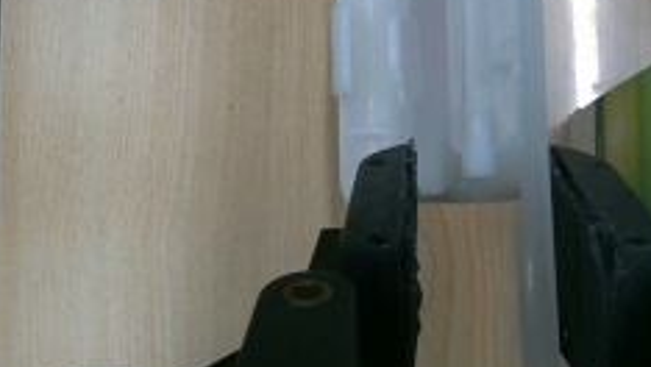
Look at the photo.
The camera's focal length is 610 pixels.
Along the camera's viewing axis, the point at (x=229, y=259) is 190 millimetres out.
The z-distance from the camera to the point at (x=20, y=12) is 205 millimetres.
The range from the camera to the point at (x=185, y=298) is 193 millimetres.
